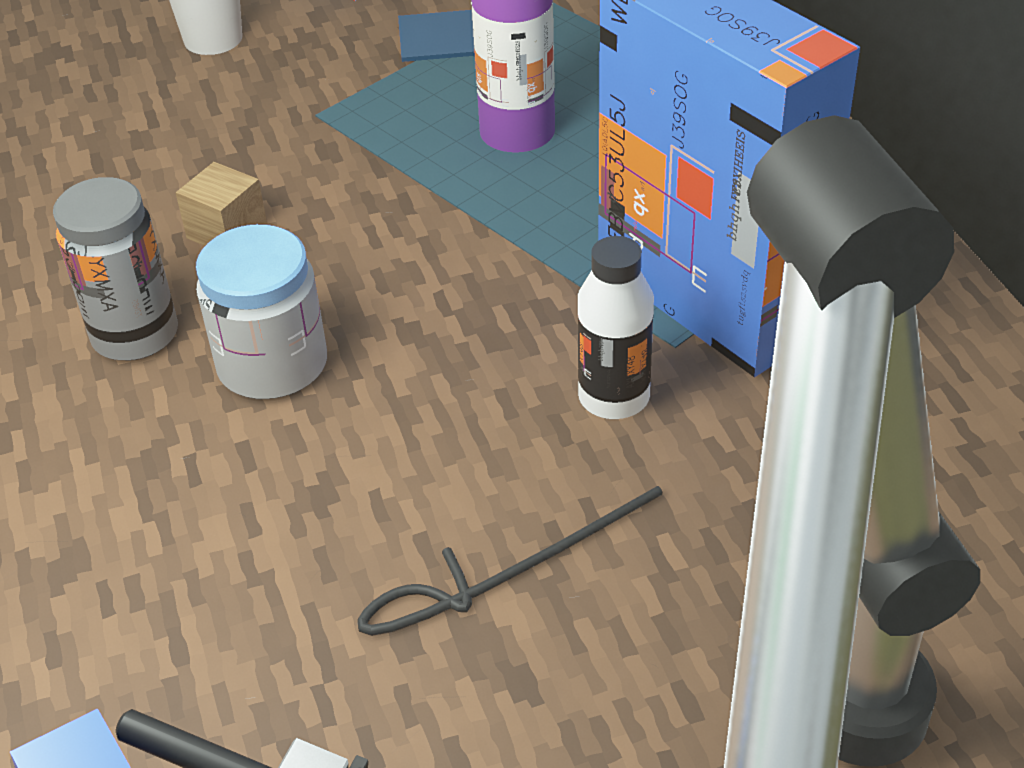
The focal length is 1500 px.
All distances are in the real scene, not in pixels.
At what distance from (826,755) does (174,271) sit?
0.685m

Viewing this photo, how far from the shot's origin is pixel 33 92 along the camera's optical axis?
1253 mm

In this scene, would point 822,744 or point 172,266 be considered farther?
point 172,266

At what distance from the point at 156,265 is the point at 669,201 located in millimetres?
337

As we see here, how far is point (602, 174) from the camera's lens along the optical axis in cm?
100.8

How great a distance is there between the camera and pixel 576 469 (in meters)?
0.933

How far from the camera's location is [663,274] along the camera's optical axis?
1007mm

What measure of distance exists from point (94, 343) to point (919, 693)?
1.897ft

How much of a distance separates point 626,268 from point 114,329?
0.348 metres

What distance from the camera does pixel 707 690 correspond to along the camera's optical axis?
2.677 ft

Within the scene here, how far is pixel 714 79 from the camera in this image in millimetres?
868

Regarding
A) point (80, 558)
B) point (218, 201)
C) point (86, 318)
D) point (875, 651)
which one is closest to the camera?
point (875, 651)

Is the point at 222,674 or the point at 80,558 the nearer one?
the point at 222,674

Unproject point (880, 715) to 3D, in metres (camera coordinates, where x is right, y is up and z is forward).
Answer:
(0.187, -0.169, 0.761)

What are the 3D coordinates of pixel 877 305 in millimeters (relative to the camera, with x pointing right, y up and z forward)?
(128, 28, 526)

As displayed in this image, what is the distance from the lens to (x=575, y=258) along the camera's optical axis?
3.524 ft

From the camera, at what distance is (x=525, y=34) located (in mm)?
1094
